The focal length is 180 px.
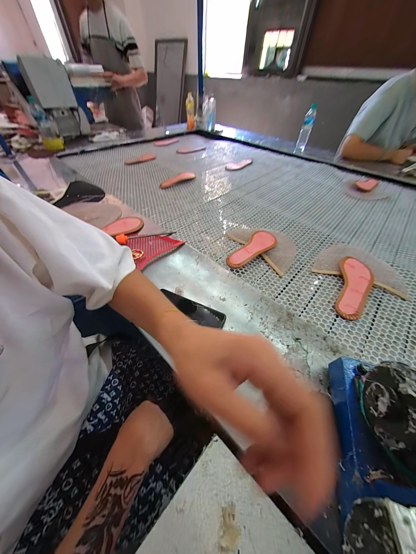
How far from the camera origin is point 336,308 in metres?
0.44

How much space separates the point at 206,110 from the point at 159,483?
216.7cm

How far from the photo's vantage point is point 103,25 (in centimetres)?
121.8

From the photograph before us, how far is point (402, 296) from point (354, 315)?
0.17 m

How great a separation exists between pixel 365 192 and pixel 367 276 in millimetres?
628

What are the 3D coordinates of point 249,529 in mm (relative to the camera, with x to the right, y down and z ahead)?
(48, 292, 212)

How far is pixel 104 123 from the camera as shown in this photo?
137.2 cm

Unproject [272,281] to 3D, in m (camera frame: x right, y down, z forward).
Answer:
(0.174, 0.011, 0.492)

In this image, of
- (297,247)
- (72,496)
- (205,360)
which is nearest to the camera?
(205,360)

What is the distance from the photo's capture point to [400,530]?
0.10m

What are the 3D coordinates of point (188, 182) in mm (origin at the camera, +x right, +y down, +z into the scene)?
(-95, -462, 898)

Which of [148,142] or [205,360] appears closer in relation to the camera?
[205,360]

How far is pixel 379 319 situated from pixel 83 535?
601mm

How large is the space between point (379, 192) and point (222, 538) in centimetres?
126.4

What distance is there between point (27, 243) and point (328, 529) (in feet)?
1.48

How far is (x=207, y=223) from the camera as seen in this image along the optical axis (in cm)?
67.4

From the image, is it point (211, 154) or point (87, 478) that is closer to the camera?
point (87, 478)

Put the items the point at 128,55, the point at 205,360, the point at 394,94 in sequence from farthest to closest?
1. the point at 128,55
2. the point at 394,94
3. the point at 205,360

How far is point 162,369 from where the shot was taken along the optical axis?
0.46 meters

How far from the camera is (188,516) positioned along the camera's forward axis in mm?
218

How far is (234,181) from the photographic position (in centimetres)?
94.7

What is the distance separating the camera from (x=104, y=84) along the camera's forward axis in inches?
44.39

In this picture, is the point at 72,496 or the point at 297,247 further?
the point at 297,247
